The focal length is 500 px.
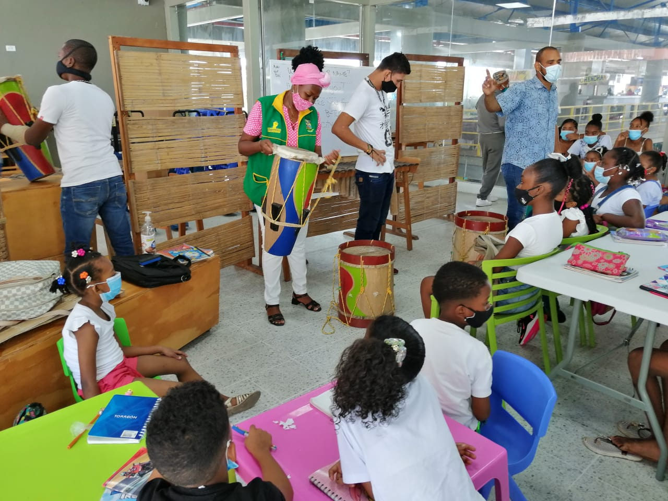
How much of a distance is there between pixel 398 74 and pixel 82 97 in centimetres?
193

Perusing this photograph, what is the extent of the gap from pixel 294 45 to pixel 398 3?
1854mm

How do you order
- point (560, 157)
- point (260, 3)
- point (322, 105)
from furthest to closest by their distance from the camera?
1. point (260, 3)
2. point (322, 105)
3. point (560, 157)

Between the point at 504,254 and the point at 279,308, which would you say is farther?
the point at 279,308

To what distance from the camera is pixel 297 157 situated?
273 cm

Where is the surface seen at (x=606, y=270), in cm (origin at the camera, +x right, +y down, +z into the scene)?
(116, 9, 211)

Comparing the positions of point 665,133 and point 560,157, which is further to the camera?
point 665,133

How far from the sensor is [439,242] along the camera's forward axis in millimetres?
5082

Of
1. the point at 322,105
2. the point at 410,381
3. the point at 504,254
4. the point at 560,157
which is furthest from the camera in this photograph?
the point at 322,105

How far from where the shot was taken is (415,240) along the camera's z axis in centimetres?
520

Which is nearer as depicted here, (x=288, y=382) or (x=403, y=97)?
(x=288, y=382)

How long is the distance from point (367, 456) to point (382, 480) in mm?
58

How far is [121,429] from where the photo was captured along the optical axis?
4.40ft

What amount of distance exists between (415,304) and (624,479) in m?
1.78

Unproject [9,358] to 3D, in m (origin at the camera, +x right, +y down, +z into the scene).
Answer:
(-1.25, 0.42, 1.92)

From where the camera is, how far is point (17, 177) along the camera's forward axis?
3.42 metres

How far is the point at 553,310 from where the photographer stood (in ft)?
8.84

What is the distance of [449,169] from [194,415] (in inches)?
194

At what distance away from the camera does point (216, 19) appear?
645 centimetres

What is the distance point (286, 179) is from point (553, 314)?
1.64 m

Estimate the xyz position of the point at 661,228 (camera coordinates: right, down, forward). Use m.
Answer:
(1.95, -0.13, 2.96)

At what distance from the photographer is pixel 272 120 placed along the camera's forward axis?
2.94m

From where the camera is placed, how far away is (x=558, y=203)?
314 cm
